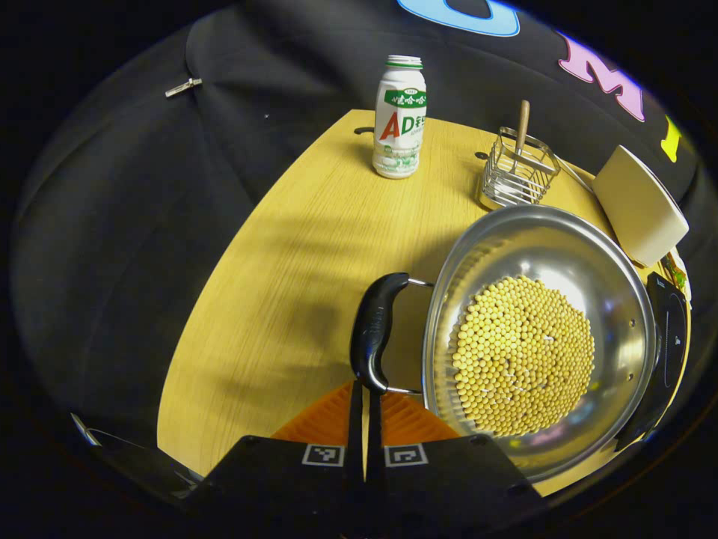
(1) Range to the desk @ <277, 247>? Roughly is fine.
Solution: 24 centimetres.
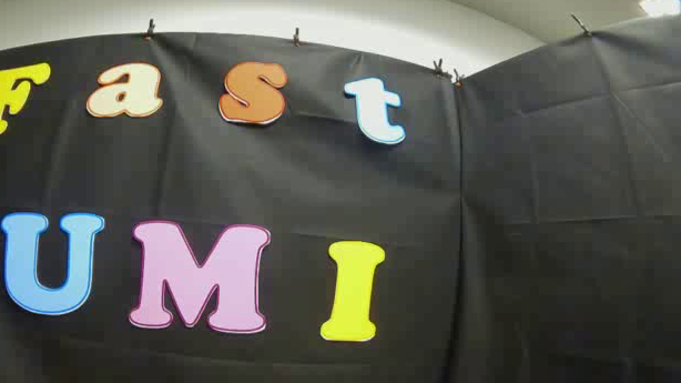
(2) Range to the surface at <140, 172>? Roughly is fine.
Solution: 96 centimetres.
